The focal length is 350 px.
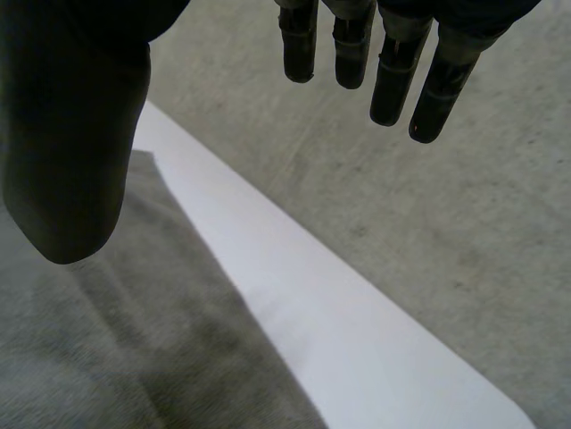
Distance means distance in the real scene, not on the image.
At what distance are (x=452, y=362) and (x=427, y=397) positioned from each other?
135 mm

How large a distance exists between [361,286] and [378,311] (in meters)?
0.060

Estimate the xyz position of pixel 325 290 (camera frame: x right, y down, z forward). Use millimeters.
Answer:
(74, 137, 606)

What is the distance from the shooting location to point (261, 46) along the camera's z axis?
73.5cm

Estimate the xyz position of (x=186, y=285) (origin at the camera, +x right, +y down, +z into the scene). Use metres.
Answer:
(-0.105, 0.081, 0.383)

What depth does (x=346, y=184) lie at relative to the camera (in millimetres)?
701

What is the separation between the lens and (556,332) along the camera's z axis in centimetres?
58.6

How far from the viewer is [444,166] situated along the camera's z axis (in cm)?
62.1

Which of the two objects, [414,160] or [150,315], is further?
[414,160]

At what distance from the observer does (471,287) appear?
2.070 ft

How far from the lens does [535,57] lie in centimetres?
54.4

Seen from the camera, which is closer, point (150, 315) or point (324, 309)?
point (150, 315)

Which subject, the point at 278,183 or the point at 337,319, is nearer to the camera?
the point at 337,319

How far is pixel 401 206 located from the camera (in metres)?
0.662

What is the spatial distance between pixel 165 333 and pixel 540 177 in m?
0.603

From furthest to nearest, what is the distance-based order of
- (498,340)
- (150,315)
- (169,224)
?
(498,340), (169,224), (150,315)

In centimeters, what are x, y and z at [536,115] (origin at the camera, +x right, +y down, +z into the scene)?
(40.5, -15.2, 55.4)

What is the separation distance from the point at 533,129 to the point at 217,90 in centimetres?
61.5

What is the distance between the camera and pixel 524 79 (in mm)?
555

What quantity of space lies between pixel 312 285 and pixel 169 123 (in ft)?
1.673

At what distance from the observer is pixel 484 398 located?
589 millimetres

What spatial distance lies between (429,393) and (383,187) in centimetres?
35.5

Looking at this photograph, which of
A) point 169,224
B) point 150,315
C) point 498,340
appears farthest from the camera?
point 498,340
